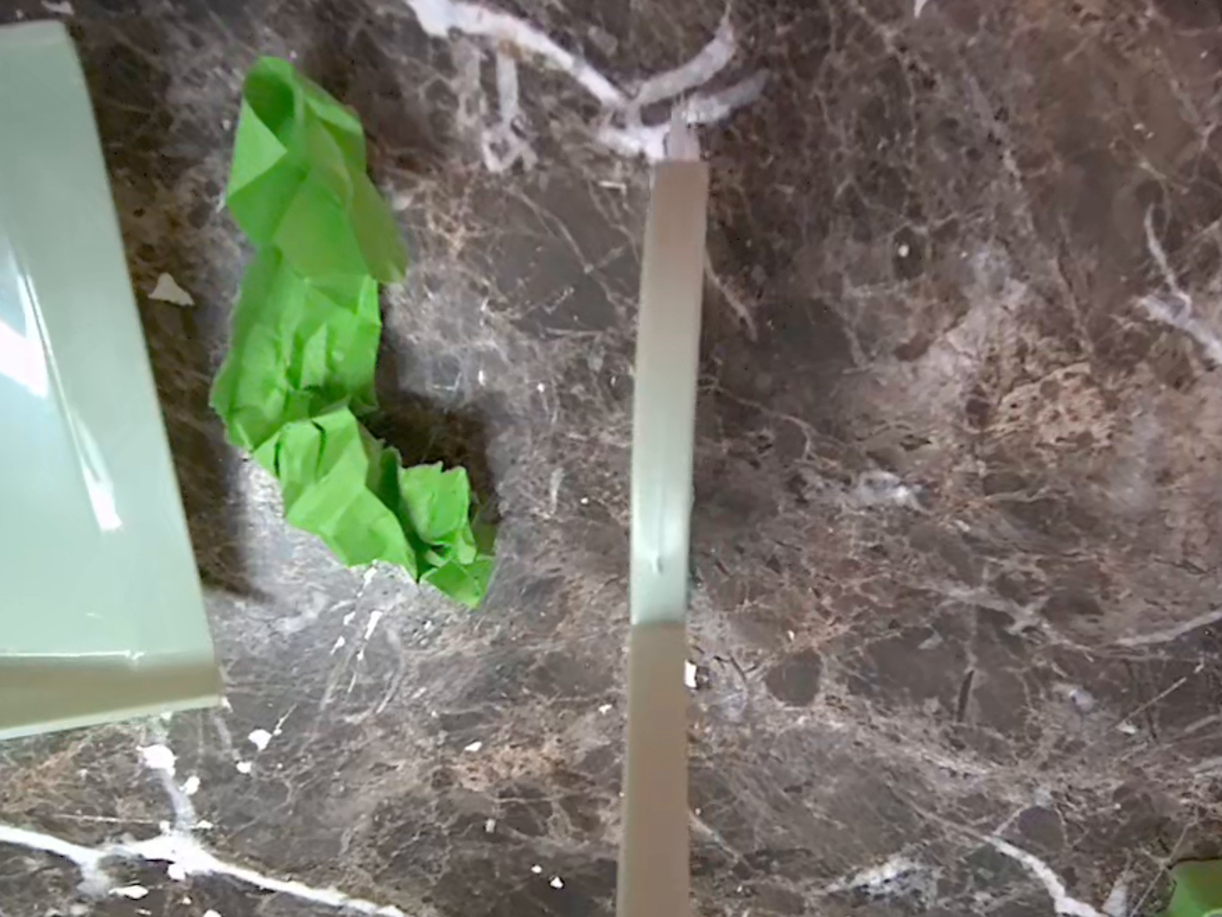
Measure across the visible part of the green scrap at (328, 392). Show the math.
True size ≈ 8.8 cm
Endpoints: (242, 112), (381, 562)
Apparent size = sqrt((381 - 242)^2 + (562 - 112)^2) = 471 px
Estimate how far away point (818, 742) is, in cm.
26.6
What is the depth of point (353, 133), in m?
0.175
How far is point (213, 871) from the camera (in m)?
0.270
